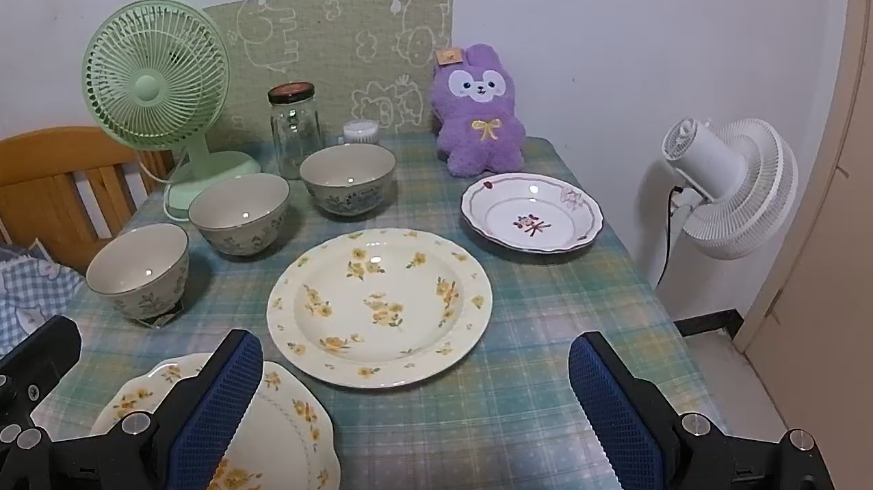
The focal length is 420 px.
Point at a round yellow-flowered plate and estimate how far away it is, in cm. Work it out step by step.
Position in the image: (373, 308)
Endpoints: (267, 308), (490, 308)
Size in the image = 490 - 267 = 223 px
True size ≈ 20.3 cm
Distance from the camera = focal length × true size / size in the image = 420 × 20.3 / 223 = 38.2 cm
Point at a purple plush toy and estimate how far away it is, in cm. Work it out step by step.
Position in the image: (472, 96)
Endpoints: (439, 116), (514, 104)
Size in the image = √((514 - 439)² + (116 - 104)²) = 76 px
True size ≈ 11.8 cm
Distance from the camera = focal length × true size / size in the image = 420 × 11.8 / 76 = 65.2 cm
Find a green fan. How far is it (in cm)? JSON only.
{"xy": [157, 67], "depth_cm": 42.6}
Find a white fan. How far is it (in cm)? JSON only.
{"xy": [742, 169], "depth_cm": 59.1}
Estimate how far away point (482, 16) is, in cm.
64.5
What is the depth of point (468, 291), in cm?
37.9
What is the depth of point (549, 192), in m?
0.551
